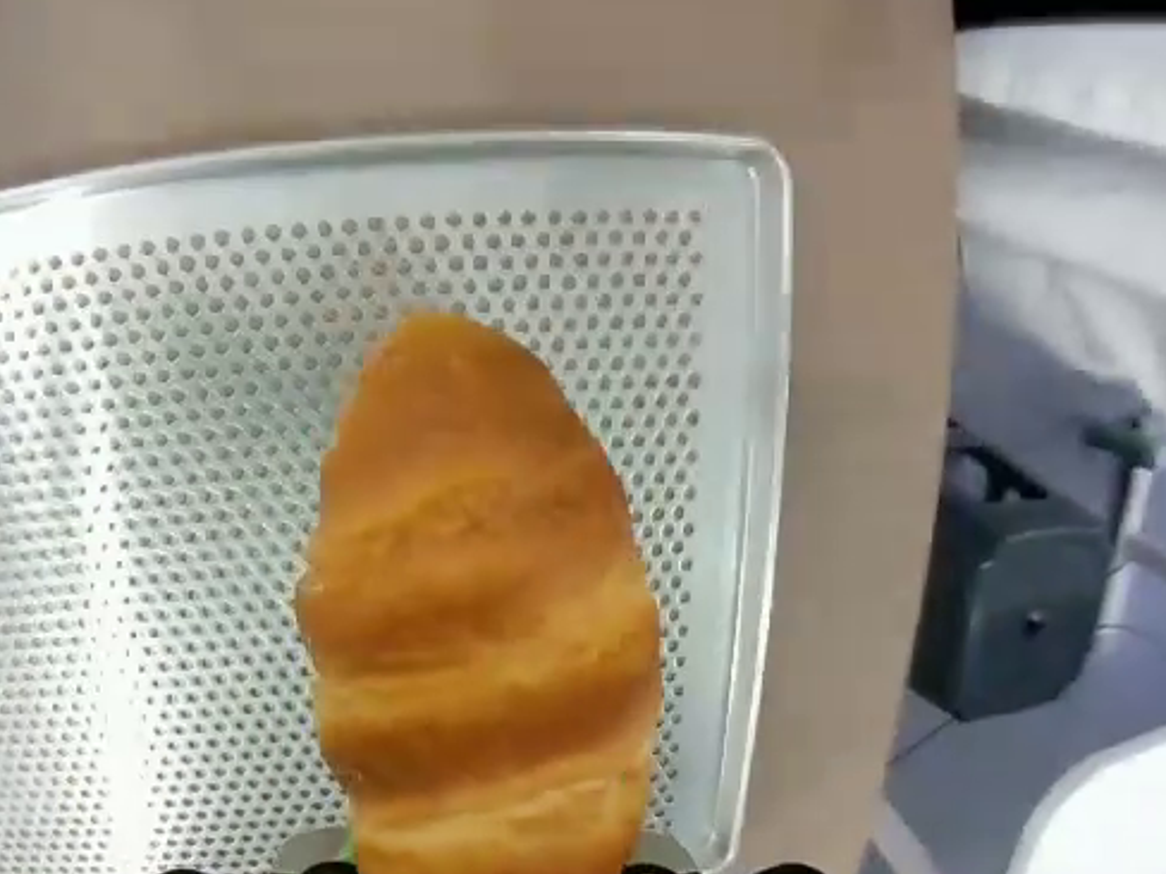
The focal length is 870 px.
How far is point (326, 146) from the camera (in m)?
0.24
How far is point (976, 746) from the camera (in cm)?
156.0
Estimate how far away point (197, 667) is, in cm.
30.8
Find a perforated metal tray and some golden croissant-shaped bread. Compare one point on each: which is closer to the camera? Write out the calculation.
Perforated metal tray: at (25, 421), depth ≈ 26.9 cm
Golden croissant-shaped bread: at (476, 605), depth ≈ 9.7 cm
Comparison: 9.7 < 26.9
Closer to the camera: golden croissant-shaped bread
